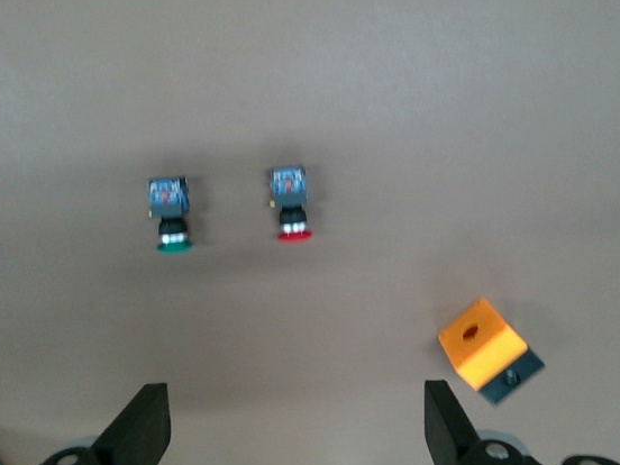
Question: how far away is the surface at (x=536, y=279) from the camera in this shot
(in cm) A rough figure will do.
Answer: approx. 49 cm

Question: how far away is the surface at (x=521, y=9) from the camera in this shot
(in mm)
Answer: approx. 416 mm

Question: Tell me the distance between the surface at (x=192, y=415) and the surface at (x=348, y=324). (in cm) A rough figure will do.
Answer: approx. 23 cm

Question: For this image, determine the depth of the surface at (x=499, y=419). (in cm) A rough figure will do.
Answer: approx. 55 cm

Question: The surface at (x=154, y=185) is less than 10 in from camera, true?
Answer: no

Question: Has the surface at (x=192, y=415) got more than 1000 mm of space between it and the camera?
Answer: no

